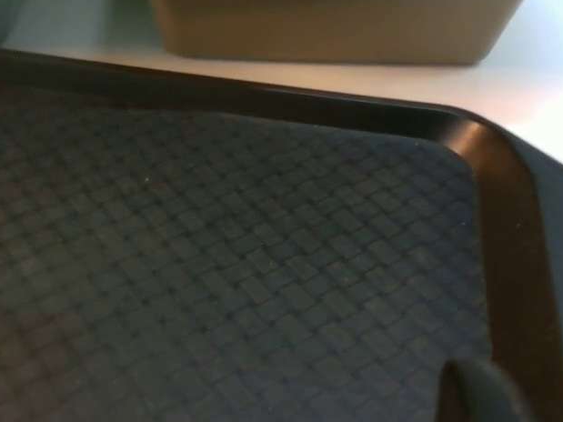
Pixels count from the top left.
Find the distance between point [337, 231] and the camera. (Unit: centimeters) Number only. 32.3
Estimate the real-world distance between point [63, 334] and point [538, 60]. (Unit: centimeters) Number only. 29.3
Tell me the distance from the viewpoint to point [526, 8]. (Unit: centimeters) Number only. 48.3
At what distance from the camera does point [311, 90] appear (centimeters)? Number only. 37.2
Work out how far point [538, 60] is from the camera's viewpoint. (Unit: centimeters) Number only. 44.1
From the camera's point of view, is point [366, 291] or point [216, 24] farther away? point [216, 24]
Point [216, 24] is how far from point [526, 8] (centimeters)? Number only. 19.6
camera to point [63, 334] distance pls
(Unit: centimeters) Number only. 27.3
